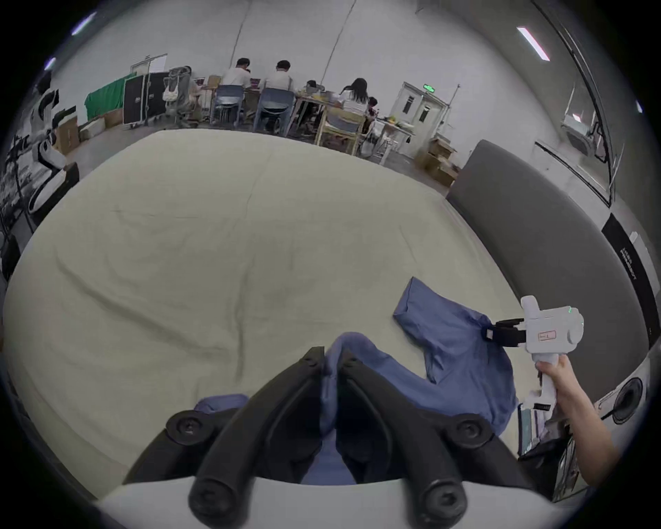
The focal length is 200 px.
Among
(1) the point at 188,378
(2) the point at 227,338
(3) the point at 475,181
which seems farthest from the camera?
(3) the point at 475,181

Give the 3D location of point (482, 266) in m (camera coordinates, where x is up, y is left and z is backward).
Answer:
(-0.005, -0.616, -0.644)

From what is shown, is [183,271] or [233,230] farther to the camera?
[233,230]

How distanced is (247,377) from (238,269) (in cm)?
18.2

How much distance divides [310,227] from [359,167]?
667 millimetres

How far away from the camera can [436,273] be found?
494 millimetres

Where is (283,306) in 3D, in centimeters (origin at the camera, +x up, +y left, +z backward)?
(-6.6, 7.6, -30.3)

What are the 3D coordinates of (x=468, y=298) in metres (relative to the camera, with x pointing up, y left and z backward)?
(-0.097, -0.401, -0.474)

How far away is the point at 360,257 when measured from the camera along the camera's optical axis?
44.1 centimetres

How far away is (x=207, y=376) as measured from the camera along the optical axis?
195 millimetres

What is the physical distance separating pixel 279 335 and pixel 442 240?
2.150ft

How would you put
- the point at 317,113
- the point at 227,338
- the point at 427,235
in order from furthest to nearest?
the point at 317,113
the point at 427,235
the point at 227,338

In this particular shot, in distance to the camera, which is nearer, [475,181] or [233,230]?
[233,230]

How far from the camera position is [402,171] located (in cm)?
355.9

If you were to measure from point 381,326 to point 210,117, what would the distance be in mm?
4140

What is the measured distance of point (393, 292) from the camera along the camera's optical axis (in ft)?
1.308

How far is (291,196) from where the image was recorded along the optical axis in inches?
20.70

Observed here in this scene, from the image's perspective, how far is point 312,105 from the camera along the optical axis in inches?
117.72

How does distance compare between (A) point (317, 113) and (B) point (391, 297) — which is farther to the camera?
(A) point (317, 113)

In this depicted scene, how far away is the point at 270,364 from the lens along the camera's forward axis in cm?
23.7

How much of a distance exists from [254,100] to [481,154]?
10.928ft

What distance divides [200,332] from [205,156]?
2.276 feet

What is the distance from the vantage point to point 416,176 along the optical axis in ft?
12.318
